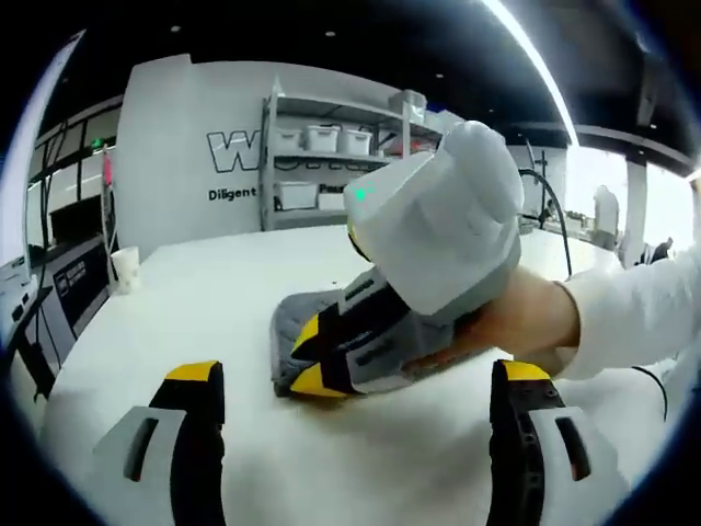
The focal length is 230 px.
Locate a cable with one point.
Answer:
[562,221]

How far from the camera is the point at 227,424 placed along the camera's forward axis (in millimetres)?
131

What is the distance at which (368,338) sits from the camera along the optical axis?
0.478 ft

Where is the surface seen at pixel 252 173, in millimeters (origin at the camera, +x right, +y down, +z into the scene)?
(-1144, -999, 2263)

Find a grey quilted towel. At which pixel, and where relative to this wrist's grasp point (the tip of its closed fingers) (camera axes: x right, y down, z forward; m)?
[289,324], offset (-0.070, 0.018, 0.121)

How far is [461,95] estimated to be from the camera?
114.55 inches

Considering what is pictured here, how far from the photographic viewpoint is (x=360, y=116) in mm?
2381

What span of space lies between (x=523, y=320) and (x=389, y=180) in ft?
0.36

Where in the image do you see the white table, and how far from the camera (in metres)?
(209, 296), 0.344 metres

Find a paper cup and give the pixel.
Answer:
(126, 266)

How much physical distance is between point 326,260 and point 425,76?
351.3 centimetres

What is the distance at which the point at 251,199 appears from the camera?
2.34 meters

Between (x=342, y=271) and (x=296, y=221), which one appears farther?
(x=296, y=221)

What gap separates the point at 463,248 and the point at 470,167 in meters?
0.03

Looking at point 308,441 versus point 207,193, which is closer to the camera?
point 308,441

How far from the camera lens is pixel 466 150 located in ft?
0.23

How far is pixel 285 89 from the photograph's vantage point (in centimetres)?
210.5

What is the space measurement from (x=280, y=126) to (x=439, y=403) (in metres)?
2.81

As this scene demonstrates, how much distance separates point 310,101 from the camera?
71.49 inches

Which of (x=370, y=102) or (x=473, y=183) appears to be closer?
(x=473, y=183)

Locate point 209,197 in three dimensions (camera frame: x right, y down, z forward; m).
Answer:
(-1.569, -0.709, 2.073)
